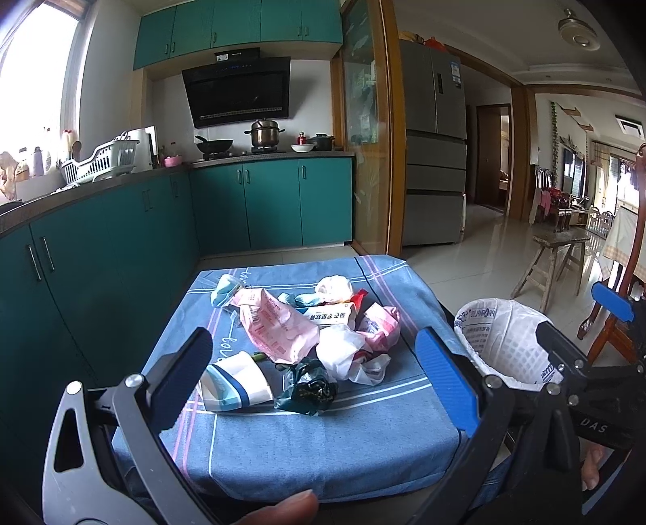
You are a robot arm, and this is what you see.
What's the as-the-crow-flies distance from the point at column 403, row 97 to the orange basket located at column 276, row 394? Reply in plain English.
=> I'd need a view that shows the orange basket, and this one doesn't.
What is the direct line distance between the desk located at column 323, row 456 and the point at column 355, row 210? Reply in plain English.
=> Looks like 193cm.
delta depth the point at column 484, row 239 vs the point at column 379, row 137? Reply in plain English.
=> It's 92cm deeper.
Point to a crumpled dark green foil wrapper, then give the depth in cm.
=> column 309, row 386, 25cm
